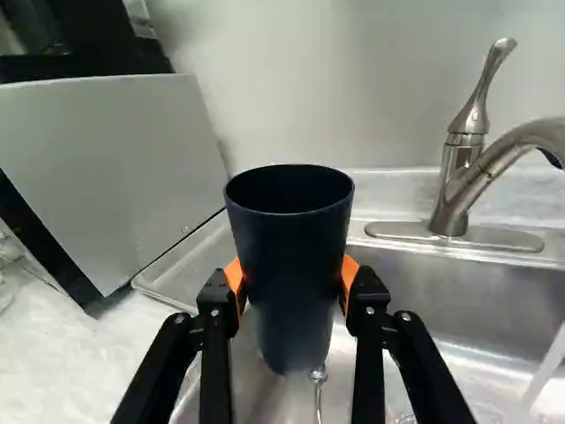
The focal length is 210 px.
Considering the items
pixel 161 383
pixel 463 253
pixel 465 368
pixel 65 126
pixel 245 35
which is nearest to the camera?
pixel 161 383

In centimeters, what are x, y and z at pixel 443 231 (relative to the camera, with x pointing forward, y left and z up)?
(34.3, -25.1, -1.7)

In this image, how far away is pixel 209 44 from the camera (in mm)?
460

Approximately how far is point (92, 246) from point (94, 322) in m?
0.125

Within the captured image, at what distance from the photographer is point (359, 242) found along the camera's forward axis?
1.297ft

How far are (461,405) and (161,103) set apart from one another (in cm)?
50.8

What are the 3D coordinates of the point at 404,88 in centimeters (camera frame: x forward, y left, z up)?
(37.0, -20.3, 23.5)

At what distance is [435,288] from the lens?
362 millimetres

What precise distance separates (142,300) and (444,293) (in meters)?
0.513

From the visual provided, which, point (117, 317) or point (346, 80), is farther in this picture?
point (346, 80)

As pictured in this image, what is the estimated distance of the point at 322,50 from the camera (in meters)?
0.387

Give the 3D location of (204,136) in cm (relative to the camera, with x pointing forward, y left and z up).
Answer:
(46.7, 19.1, 18.8)

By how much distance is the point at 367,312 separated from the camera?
12.1 cm

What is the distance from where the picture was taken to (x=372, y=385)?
0.087m

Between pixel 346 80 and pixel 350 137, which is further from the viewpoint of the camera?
pixel 350 137

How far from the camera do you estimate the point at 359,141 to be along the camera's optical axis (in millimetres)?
444

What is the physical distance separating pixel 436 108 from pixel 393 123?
71 mm

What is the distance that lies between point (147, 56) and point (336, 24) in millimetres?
345

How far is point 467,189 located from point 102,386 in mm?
517

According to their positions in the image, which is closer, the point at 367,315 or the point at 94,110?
the point at 367,315

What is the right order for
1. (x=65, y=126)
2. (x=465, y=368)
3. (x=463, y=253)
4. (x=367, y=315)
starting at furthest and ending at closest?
(x=465, y=368), (x=463, y=253), (x=65, y=126), (x=367, y=315)

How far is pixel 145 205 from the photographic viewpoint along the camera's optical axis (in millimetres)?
369

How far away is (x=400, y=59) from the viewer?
0.352 m
